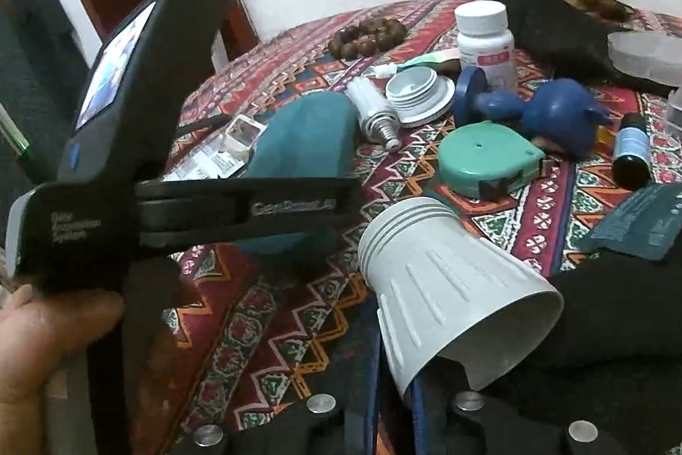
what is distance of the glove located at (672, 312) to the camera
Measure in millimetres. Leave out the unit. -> 114
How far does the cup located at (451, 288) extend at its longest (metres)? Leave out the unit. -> 0.063
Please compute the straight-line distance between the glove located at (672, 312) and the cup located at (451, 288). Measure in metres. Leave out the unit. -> 0.102
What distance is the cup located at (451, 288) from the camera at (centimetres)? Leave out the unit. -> 8.7
